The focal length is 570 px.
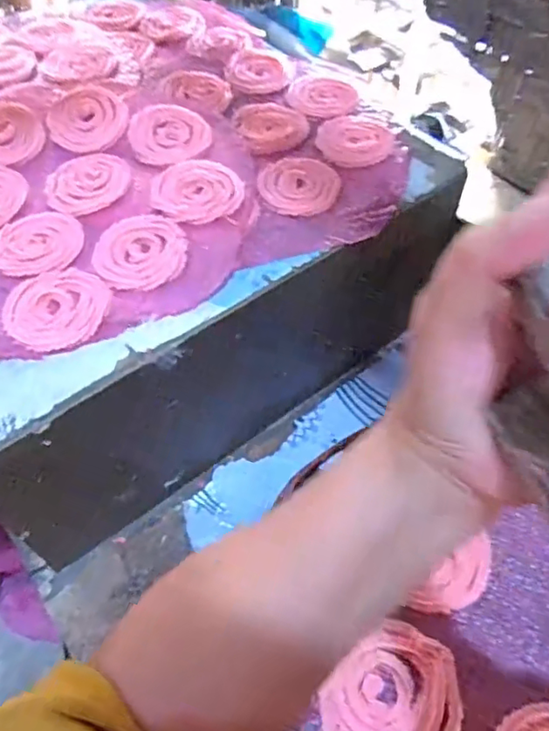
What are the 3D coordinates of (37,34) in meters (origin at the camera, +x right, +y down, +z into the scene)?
(-0.282, -0.394, 0.672)

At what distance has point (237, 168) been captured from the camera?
537mm

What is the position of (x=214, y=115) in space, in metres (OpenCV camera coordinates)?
(-0.063, -0.263, 0.596)

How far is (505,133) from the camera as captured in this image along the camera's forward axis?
0.75m

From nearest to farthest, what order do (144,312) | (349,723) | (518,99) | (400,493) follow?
(400,493)
(349,723)
(144,312)
(518,99)

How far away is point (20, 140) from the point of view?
1.818 feet

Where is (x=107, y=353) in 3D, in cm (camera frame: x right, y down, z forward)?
(-12.5, -0.9, 42.8)

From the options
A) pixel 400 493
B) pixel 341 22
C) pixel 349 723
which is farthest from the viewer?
pixel 341 22

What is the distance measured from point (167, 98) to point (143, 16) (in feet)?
0.70

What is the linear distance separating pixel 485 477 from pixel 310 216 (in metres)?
0.36

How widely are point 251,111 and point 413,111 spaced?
0.35m

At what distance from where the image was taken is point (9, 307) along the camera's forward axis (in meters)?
0.44

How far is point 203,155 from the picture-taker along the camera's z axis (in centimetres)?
55.6

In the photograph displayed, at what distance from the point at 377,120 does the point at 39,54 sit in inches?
15.44

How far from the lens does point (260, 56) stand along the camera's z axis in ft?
2.17

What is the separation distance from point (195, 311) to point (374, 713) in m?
0.29

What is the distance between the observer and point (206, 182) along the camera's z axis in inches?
20.51

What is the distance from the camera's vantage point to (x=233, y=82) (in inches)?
24.88

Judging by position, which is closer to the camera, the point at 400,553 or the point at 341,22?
the point at 400,553

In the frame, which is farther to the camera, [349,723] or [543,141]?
[543,141]

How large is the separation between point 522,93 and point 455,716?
690mm

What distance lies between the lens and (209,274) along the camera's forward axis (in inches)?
18.48

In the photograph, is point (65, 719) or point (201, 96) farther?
point (201, 96)
